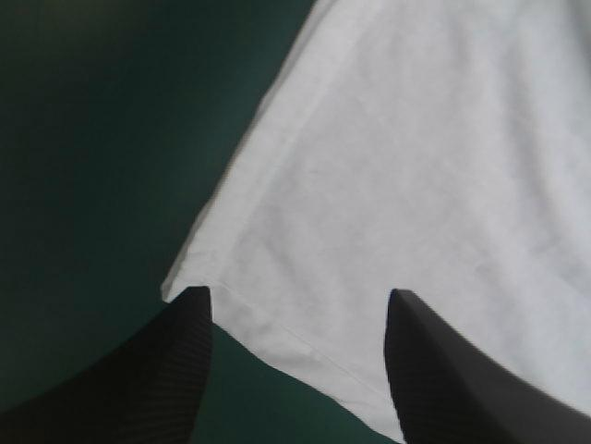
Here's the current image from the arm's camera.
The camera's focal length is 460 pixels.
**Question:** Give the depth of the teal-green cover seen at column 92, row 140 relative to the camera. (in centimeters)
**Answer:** 21.3 centimeters or so.

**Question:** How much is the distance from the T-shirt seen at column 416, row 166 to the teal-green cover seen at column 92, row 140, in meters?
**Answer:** They're about 0.149 meters apart.

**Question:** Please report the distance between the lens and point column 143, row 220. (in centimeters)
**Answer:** The depth is 21.9 centimeters.

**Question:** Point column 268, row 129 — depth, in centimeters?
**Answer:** Roughly 20.7 centimeters from the viewpoint.

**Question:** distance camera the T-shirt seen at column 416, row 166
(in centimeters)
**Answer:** Around 20.6 centimeters.

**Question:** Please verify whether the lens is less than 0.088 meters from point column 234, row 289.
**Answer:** No.

